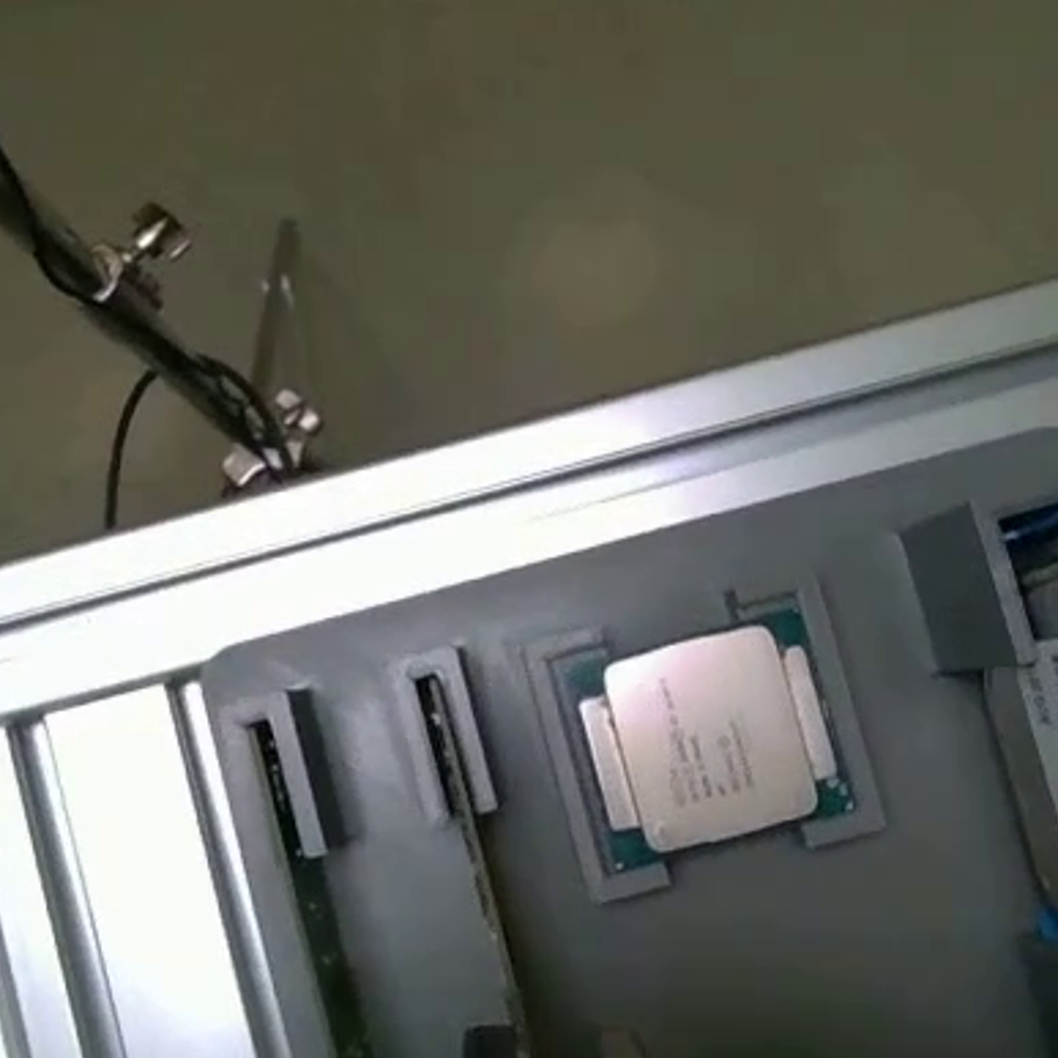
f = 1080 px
**Does the processor chip stretch wider than 3 inches?**
nope

**From the ram seen at x=485, y=892, how far is the grey tray seen at x=824, y=1001? Use a full sentence.**
The actual distance between the ram and the grey tray is close to 3 inches.

**depth from camera for the grey tray
Use a full sentence.**
The depth at the grey tray is 9 inches.

**depth of the ram
Use a full sentence.**
From where the picture was taken, the ram is about 9 inches away.

